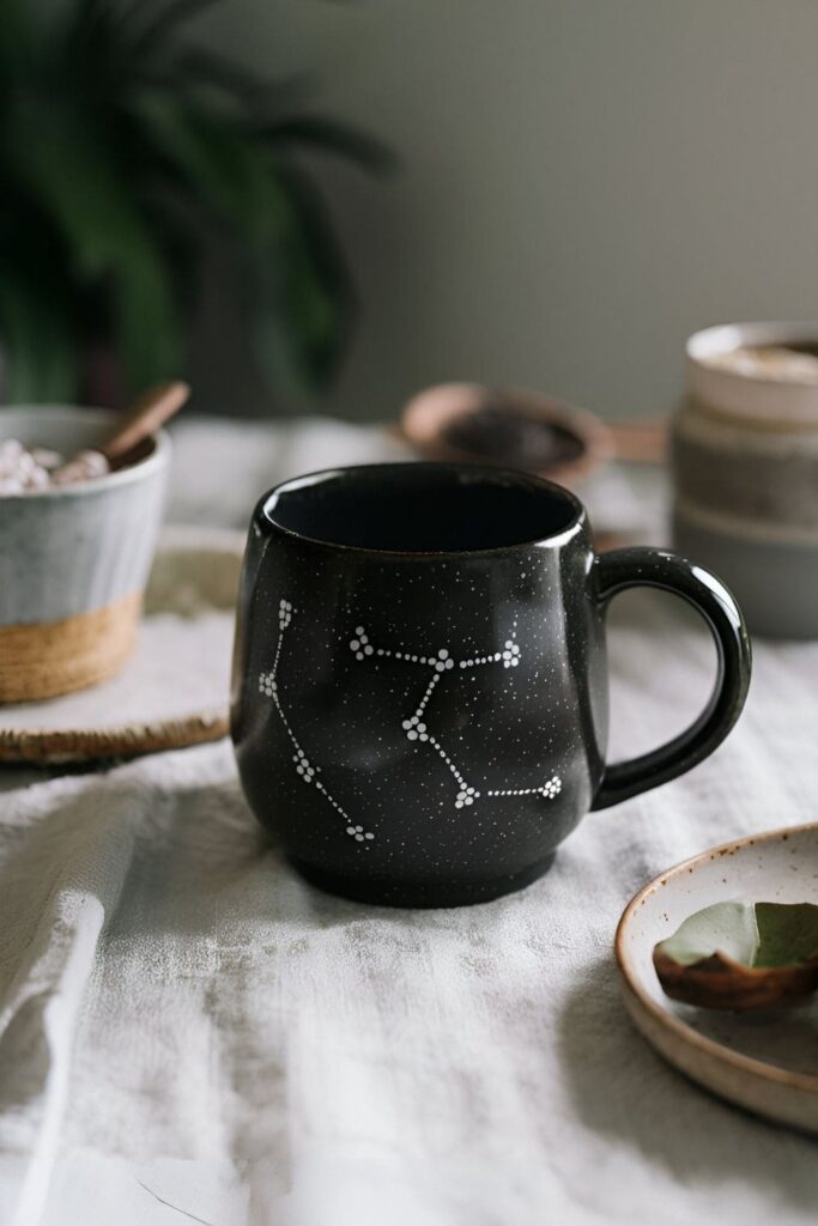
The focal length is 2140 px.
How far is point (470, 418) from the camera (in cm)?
83.4
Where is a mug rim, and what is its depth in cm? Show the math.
Position in the image: (424, 467)
Edges: (255, 509), (586, 511)
Span in the image = √((586 - 255)² + (511 - 509)²) = 331 px
Physical span ≈ 8.2 cm
Distance = focal length × physical span / span in the image = 2140 × 8.2 / 331 = 53.0 cm
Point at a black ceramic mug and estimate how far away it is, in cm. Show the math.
Position in the image: (442, 677)
Edges: (232, 717), (744, 629)
Span in the image = √((744 - 232)² + (717 - 629)²) = 520 px
Physical span ≈ 12.3 cm
Distance = focal length × physical span / span in the image = 2140 × 12.3 / 520 = 50.6 cm
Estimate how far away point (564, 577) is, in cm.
50.8
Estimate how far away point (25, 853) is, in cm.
56.0
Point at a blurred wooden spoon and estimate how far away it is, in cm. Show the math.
Position in the image: (125, 436)
Edges: (54, 484), (188, 386)
Span in the image = √((188 - 54)² + (484 - 386)²) = 166 px
Physical span ≈ 5.1 cm
Distance = focal length × physical span / span in the image = 2140 × 5.1 / 166 = 65.7 cm
